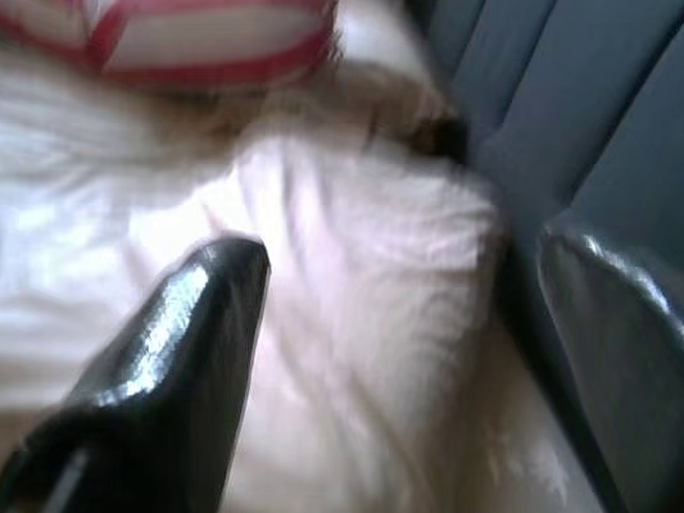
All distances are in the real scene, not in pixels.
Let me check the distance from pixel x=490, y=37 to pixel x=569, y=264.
Approx. 83.8 centimeters.
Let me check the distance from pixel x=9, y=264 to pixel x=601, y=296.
Approx. 53.9 centimeters.
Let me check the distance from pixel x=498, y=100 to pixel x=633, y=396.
Approx. 77.6 centimeters.
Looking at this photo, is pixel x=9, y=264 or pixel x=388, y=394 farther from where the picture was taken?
Pixel x=9, y=264.
